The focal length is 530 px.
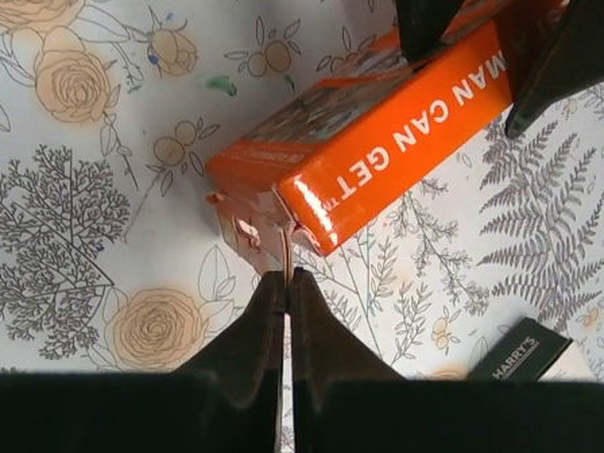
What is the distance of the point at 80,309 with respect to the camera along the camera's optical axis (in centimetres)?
21.4

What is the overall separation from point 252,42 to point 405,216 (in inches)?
4.46

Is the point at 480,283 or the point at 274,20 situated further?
the point at 480,283

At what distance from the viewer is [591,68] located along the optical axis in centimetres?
11.8

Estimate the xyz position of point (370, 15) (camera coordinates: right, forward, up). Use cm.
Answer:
(3.0, 23.5, 9.5)

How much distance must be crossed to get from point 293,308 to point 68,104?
13.3 cm

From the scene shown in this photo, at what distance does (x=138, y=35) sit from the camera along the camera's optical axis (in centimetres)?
19.9

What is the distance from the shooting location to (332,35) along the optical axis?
0.756ft

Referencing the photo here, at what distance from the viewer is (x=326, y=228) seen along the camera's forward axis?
0.13 m

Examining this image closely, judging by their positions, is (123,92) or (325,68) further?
(325,68)

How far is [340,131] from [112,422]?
10.5 cm

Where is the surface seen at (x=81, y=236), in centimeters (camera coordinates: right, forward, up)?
(-8.7, 20.8, -0.4)

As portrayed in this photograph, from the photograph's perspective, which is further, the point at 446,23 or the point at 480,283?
the point at 480,283

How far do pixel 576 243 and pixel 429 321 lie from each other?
112mm

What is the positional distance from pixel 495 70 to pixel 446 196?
0.14m

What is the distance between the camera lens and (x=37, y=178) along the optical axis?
197 mm

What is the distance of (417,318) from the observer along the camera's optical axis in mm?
287

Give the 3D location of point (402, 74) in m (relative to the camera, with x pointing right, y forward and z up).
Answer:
(0.027, 0.142, 0.041)

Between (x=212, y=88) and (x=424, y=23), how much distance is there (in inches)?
3.99

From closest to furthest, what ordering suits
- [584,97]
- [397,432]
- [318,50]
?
[397,432] < [318,50] < [584,97]

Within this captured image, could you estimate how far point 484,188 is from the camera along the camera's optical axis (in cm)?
28.5

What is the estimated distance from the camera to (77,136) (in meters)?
0.20

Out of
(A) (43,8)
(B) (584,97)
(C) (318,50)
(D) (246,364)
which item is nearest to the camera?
(D) (246,364)
